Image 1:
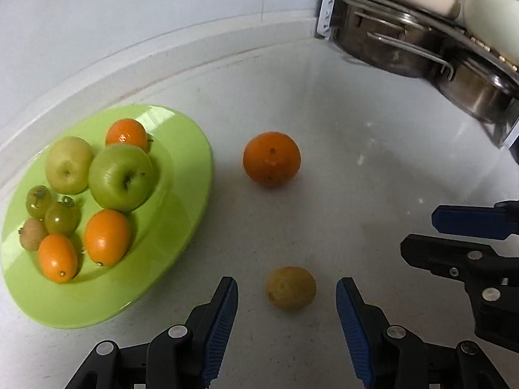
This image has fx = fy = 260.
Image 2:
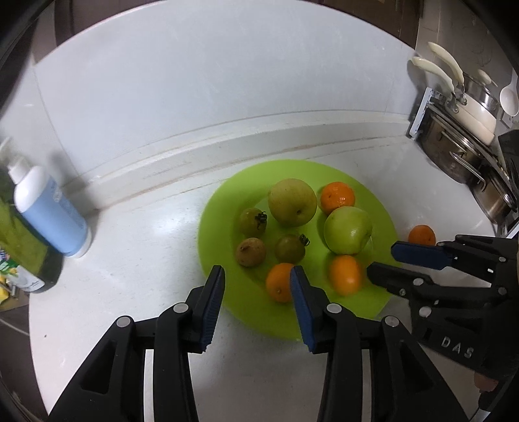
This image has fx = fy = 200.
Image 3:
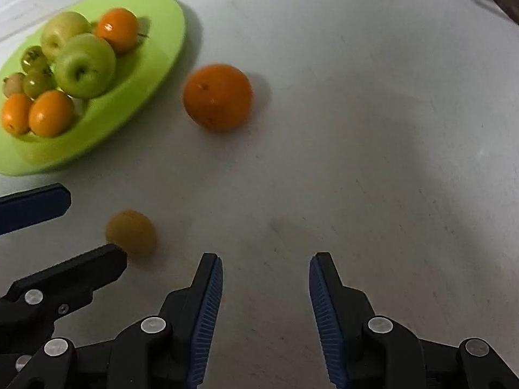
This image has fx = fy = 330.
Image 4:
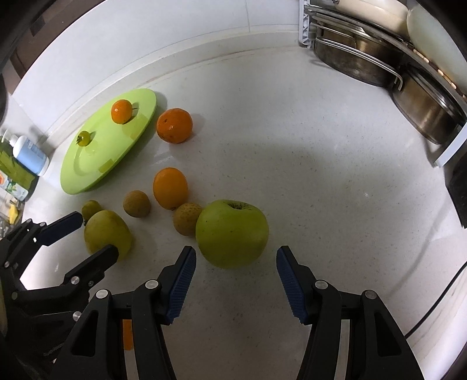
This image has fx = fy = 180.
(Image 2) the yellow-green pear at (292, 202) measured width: 5 centimetres
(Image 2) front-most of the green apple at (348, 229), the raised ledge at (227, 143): the green apple
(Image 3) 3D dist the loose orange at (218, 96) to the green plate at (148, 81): 7 centimetres
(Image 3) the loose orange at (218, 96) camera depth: 19 centimetres
